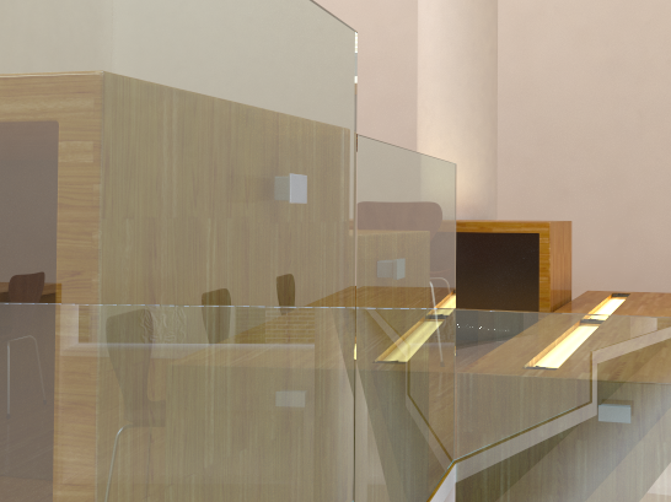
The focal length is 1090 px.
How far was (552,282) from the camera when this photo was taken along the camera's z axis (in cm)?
470

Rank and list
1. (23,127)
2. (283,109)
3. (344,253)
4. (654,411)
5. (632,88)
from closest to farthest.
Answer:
(23,127)
(283,109)
(344,253)
(654,411)
(632,88)

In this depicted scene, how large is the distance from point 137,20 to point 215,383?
1.33ft

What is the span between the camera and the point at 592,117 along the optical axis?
7033mm

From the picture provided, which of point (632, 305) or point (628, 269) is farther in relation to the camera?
point (628, 269)

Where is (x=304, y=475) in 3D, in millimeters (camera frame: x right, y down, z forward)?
(-42, 304, 1505)

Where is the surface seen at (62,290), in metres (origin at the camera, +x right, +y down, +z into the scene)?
(-0.21, 0.03, 0.84)

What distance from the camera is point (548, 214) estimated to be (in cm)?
715

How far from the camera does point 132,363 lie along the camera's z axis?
966 mm

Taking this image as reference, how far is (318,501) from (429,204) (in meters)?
1.00

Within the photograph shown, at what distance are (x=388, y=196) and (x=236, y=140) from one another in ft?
2.72

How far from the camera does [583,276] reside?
7093mm

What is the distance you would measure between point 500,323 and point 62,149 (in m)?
2.05

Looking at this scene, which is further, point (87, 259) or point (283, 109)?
point (283, 109)

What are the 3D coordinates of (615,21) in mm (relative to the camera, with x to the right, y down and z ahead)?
(1823, -1497, 6966)

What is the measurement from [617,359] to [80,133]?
203 centimetres

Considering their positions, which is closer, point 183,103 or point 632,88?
point 183,103

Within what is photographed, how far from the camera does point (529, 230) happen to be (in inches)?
184

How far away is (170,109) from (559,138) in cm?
632

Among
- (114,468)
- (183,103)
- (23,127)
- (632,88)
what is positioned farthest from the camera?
(632,88)

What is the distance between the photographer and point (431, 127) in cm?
562

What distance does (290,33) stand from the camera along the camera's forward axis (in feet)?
4.60

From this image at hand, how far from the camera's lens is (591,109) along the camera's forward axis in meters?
7.04
